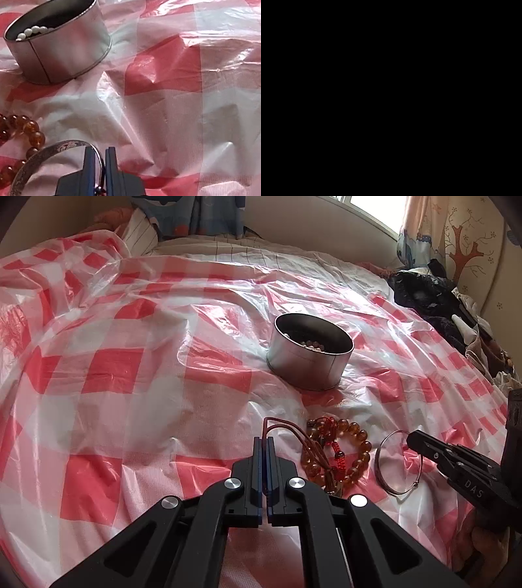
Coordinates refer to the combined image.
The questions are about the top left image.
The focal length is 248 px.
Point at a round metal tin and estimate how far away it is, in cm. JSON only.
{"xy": [59, 58], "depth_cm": 20.5}
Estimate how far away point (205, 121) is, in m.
0.137
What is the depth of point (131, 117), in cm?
15.7
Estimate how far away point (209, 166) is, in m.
0.120
